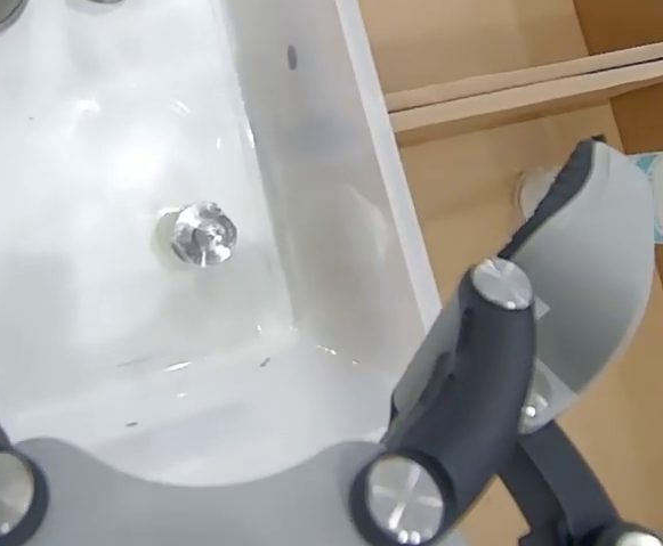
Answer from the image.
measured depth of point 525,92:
0.236 m
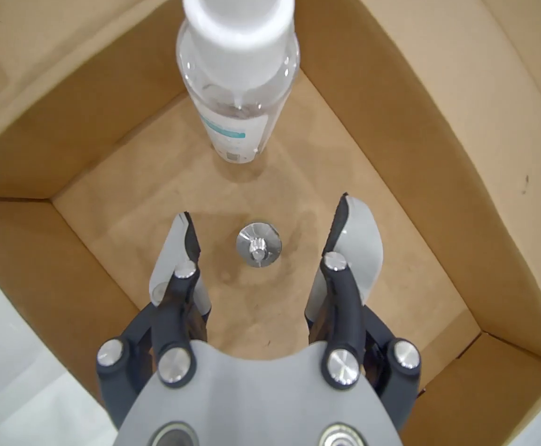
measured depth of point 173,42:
0.109 m
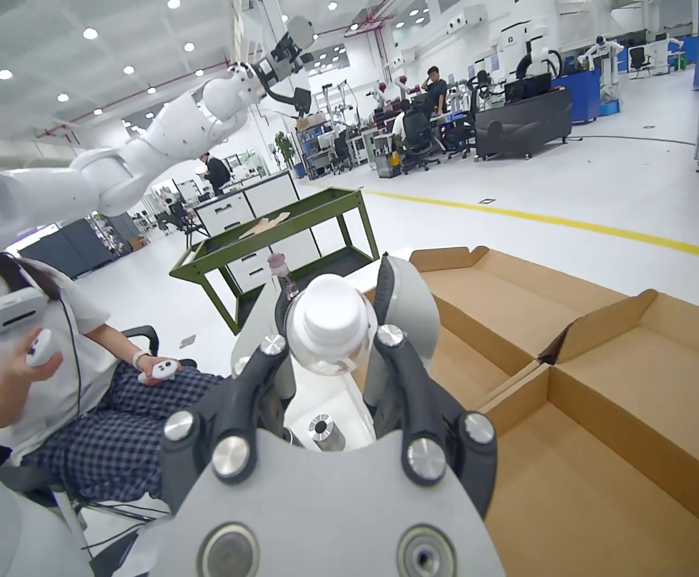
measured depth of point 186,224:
5.059 m
